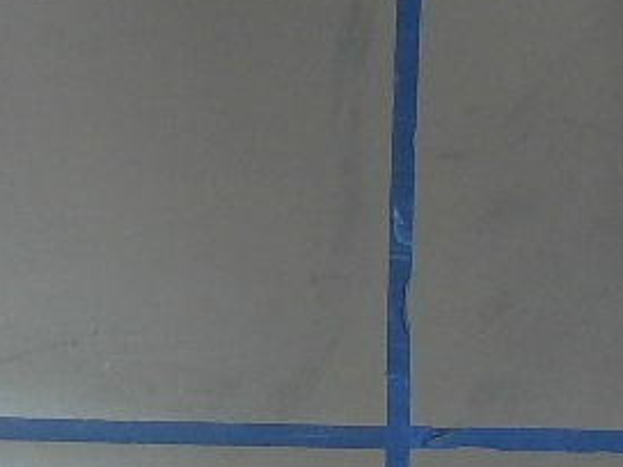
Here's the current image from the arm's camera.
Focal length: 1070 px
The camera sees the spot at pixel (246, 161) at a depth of 0.46 m.
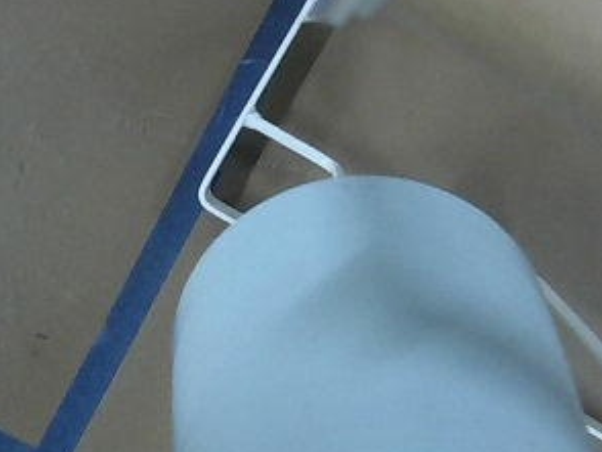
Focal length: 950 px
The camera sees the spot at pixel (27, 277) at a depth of 0.27 m.
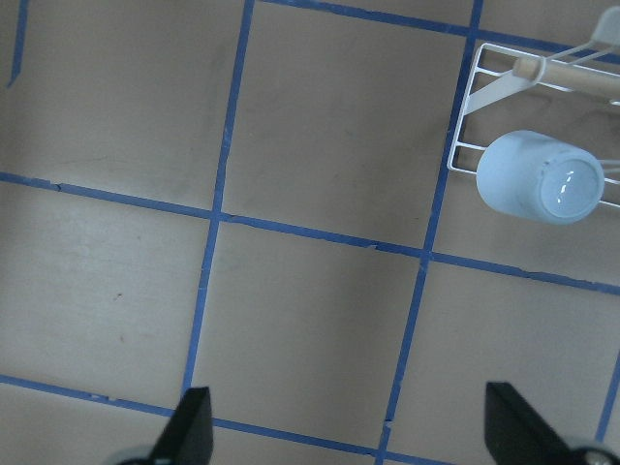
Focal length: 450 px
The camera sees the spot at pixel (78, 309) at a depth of 0.52 m.
